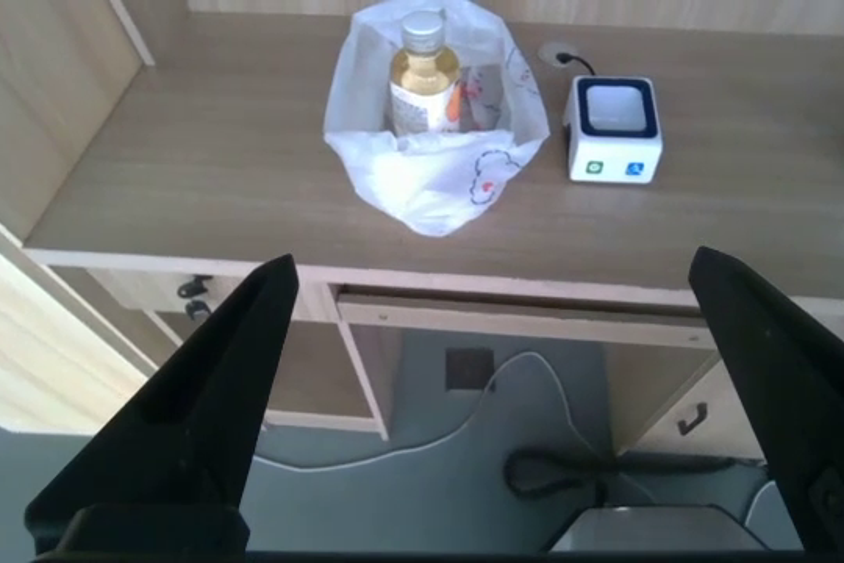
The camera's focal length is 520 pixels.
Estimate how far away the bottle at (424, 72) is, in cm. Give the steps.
True span ≈ 6.5 cm
Endpoints: (392, 74), (459, 70)
Span in the image = √((459 − 392)² + (74 − 70)²) = 67 px
Depth = focal length × true span / span in the image = 520 × 6.5 / 67 = 50.4 cm
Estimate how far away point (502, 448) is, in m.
1.149
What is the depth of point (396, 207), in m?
0.509
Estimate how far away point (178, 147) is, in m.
0.645
